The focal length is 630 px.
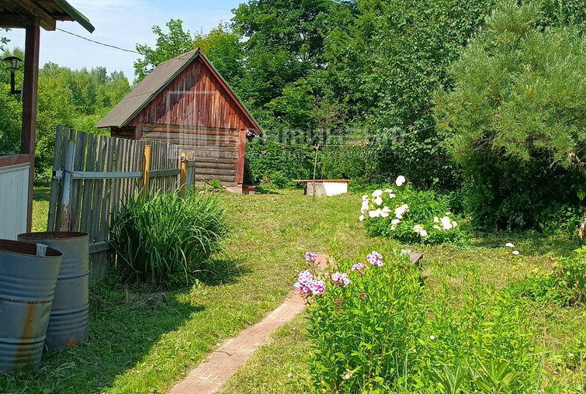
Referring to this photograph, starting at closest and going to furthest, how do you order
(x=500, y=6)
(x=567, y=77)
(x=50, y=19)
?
1. (x=50, y=19)
2. (x=567, y=77)
3. (x=500, y=6)

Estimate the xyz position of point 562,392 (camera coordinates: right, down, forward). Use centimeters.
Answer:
(160, 116, 380)

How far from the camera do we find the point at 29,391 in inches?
174

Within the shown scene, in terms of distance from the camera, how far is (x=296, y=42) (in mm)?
32474

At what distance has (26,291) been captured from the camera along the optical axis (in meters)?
4.68

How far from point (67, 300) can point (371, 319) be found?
109 inches

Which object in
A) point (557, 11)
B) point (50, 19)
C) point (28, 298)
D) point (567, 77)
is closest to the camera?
point (28, 298)

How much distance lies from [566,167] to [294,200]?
9113 millimetres

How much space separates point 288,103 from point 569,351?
2498 cm

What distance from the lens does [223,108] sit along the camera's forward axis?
22.1 meters

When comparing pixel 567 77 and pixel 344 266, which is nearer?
pixel 344 266

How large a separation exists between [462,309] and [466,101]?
675cm

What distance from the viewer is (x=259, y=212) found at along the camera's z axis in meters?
15.4

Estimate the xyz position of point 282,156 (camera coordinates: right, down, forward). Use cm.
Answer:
(-44, -166, 2578)

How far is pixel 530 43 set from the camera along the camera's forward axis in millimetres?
10172

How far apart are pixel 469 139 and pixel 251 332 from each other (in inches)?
232

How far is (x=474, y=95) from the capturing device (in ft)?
33.2

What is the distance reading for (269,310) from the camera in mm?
7271

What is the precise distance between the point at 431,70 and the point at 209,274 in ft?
31.4

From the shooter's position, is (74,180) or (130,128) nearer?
(74,180)

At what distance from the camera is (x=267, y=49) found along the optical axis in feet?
105

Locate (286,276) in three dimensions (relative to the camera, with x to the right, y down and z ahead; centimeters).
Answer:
(-9, 110, 881)

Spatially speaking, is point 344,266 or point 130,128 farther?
point 130,128
